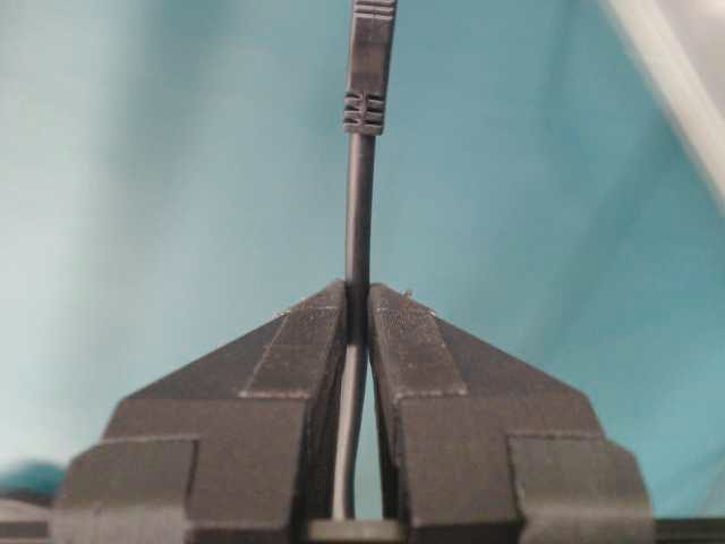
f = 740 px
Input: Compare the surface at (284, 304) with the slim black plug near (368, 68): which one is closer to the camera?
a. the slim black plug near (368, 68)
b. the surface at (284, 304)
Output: a
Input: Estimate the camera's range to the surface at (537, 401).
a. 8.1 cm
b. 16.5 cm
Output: a
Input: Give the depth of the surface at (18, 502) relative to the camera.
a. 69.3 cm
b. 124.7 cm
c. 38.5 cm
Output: c
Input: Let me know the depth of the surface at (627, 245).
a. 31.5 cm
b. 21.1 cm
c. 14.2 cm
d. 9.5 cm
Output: a
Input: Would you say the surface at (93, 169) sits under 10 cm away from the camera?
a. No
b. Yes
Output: a
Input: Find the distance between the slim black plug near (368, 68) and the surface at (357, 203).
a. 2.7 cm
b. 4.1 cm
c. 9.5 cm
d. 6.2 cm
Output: a
